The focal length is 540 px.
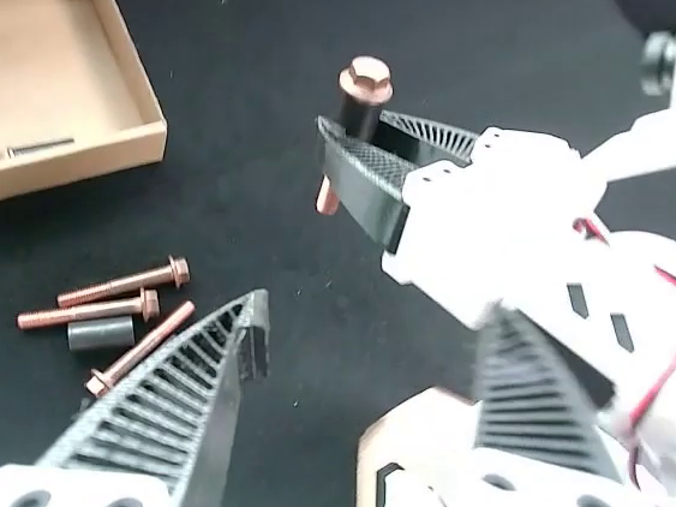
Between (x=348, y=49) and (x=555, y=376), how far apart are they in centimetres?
45.3

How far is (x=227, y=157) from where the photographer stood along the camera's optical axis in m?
0.41

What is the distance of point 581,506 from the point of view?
0.260 ft

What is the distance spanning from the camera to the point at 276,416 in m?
0.36

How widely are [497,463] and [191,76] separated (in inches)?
16.14

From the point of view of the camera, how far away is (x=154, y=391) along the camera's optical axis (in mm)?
93

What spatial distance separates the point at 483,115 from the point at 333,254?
0.23 m

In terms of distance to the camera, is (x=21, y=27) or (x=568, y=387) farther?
(x=21, y=27)

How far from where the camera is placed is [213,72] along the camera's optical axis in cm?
43.6

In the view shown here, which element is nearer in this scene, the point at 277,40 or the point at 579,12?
the point at 277,40

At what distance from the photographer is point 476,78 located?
550 millimetres

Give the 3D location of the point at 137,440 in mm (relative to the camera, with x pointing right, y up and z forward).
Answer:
(-31, -29, 84)

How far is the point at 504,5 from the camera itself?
0.61 m

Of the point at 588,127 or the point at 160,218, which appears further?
the point at 588,127

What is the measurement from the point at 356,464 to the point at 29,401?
206 mm

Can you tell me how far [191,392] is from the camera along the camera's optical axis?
0.09m

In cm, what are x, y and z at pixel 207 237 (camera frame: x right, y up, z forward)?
(-9.3, 1.1, 38.3)
